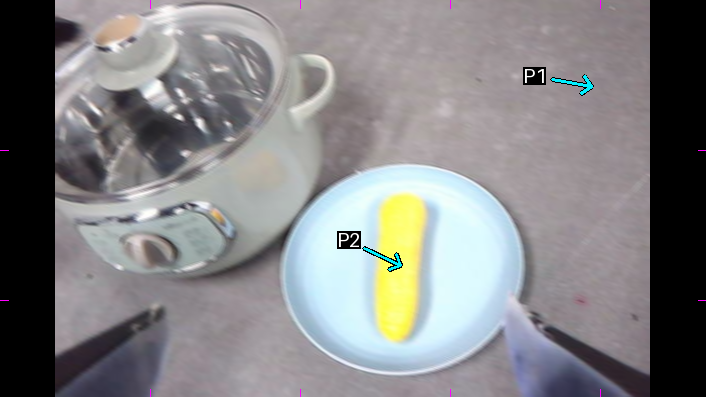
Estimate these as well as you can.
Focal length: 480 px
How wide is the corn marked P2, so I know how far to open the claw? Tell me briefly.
Somewhere near 34 millimeters.
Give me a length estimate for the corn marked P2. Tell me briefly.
128 millimeters, roughly.
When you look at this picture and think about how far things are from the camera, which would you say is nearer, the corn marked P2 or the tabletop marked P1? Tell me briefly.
The corn sits closer.
